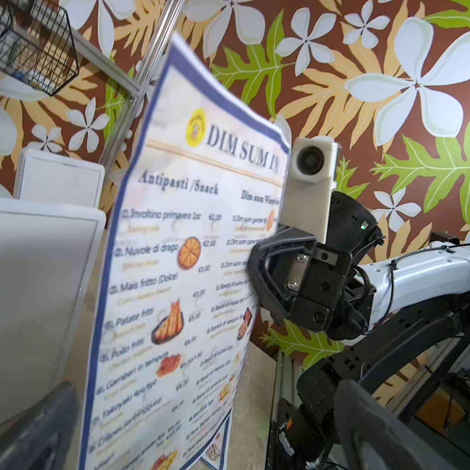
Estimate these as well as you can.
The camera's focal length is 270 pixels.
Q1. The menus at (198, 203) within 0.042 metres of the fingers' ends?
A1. nope

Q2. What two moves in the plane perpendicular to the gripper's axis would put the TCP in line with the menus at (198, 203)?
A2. left: 0.006 metres, then up: 0.049 metres

